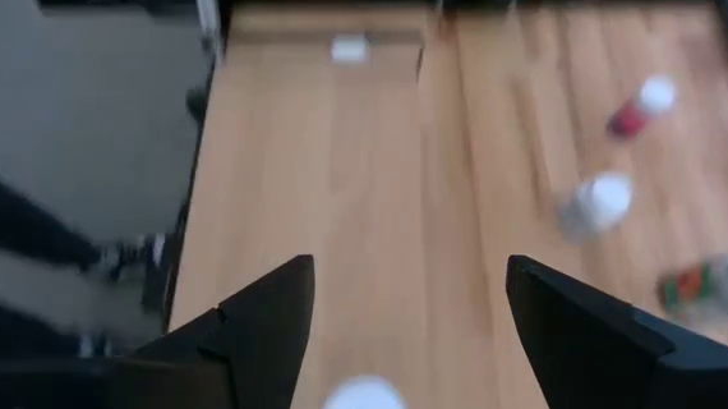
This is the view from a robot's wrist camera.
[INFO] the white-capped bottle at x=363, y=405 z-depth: 0.228 m.
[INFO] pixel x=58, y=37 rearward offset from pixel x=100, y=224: 0.279 m.
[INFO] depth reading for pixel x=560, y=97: 0.553 m.
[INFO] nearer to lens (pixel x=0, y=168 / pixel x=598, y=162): Pixel x=598, y=162.
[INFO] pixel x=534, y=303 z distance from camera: 0.090 m.
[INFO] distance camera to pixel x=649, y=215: 0.490 m.
